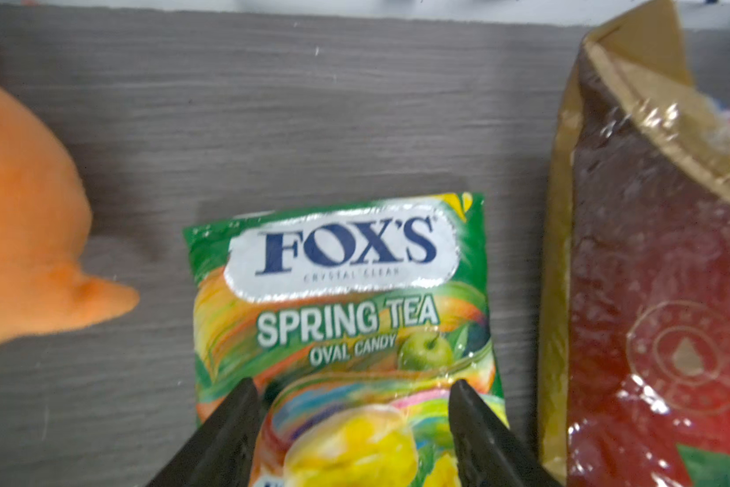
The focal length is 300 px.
**distance gripper fingertips→the green packet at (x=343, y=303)? Measure in centimetres.**
Roughly 2.9 cm

**How far do I need to slide sideways to line up with the orange plush toy? Measure in centimetres.**
10.5 cm left

**How far ahead along the tool axis is the orange plush toy from the TCP? Measure in centimetres.**
Roughly 1.0 cm

**From the end effector's own viewpoint, up or down to point at the orange plush toy?**
Up

